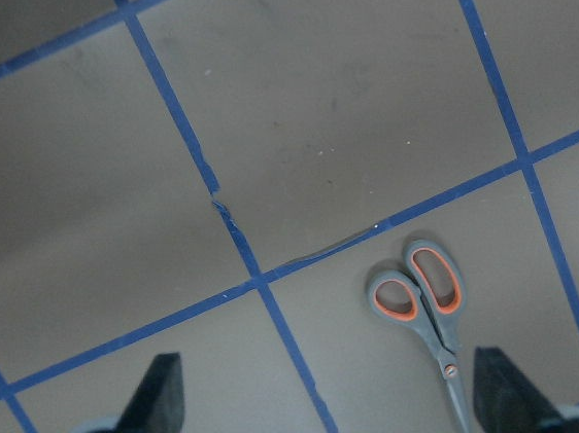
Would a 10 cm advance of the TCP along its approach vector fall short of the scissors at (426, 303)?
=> Yes
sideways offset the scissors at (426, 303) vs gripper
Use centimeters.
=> 10.1 to the right
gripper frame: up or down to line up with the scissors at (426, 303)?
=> down
